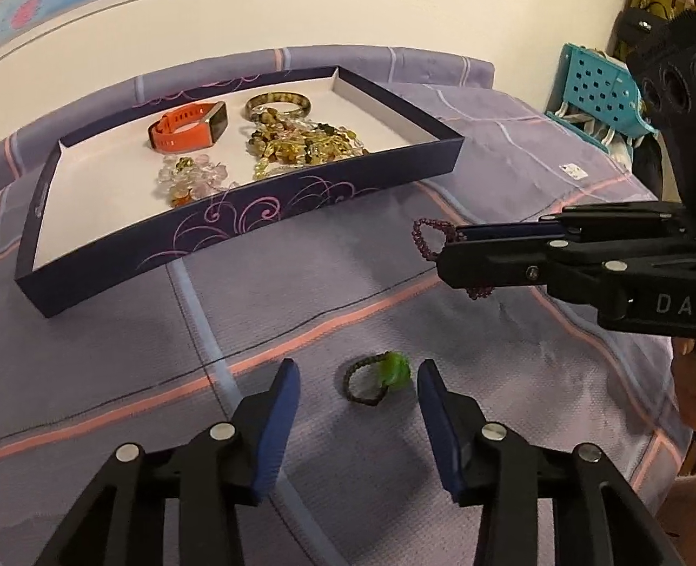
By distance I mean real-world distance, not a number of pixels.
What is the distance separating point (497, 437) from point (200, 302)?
0.431 feet

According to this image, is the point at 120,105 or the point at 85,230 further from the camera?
the point at 120,105

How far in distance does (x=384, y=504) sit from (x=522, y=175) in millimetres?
274

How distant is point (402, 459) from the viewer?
0.108 meters

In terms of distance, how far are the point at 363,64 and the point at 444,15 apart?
189mm

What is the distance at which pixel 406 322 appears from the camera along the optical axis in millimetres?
148

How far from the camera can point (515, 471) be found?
0.059 meters

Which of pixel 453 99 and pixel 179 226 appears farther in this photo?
pixel 453 99

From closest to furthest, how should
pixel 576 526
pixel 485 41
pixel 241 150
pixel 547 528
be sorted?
pixel 576 526
pixel 547 528
pixel 241 150
pixel 485 41

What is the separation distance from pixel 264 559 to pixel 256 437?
0.053 m

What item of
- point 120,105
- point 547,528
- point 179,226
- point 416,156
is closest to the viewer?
point 547,528

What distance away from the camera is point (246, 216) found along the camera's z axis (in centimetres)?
16.6

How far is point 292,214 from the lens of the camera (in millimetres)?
185

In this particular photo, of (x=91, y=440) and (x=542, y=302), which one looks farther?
(x=542, y=302)

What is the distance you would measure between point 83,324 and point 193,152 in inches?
6.04

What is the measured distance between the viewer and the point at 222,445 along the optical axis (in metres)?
0.069

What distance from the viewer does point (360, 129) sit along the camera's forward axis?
267 mm

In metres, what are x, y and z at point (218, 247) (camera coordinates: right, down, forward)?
(-0.069, -0.019, 0.166)

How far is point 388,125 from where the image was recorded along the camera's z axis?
0.278m

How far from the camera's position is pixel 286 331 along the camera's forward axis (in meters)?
0.139

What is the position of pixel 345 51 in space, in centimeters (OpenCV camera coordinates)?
(-0.5, -30.0, 35.7)

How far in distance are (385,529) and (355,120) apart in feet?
0.971

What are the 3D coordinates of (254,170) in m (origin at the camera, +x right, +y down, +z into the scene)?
(-0.064, -0.076, 0.211)
